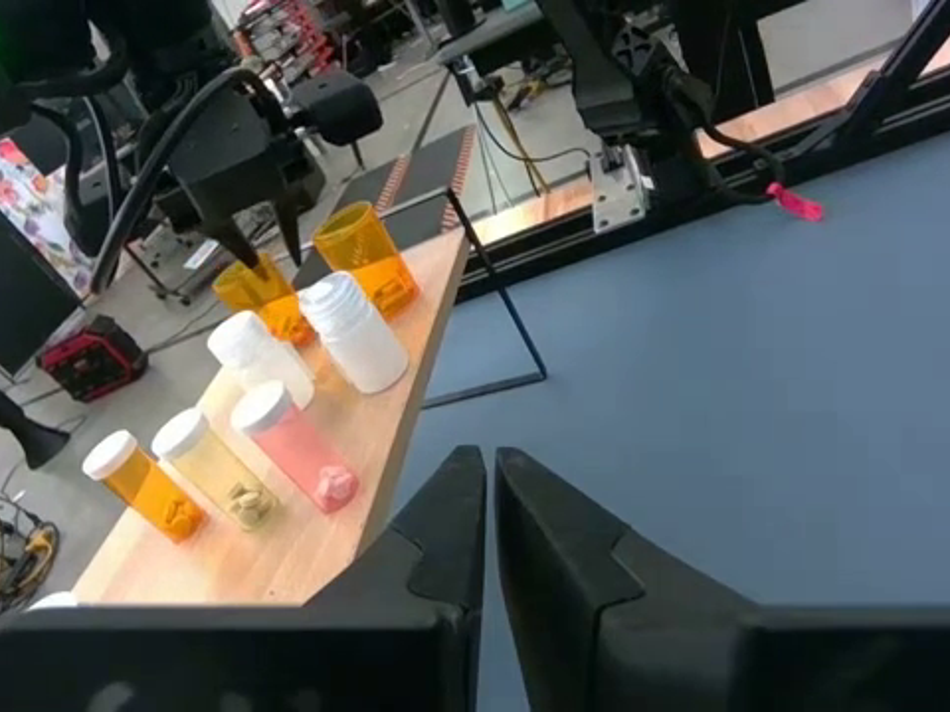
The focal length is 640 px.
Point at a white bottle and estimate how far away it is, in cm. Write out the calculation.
Location: (367, 349)
Opposite edges: (317, 282), (390, 384)
Span in the image = √((390 − 317)² + (384 − 282)²) = 125 px
Actual span ≈ 6.5 cm
Distance = focal length × actual span ÷ span in the image = 640 × 6.5 ÷ 125 = 33.3 cm
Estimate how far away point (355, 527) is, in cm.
27.5
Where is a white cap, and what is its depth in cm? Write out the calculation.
Location: (264, 404)
Opposite edges: (239, 431), (284, 386)
Span in the image = √((284 − 239)² + (431 − 386)²) = 64 px
Actual span ≈ 2.5 cm
Distance = focal length × actual span ÷ span in the image = 640 × 2.5 ÷ 64 = 25.0 cm
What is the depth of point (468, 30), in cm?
99.8
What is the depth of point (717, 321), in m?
0.476
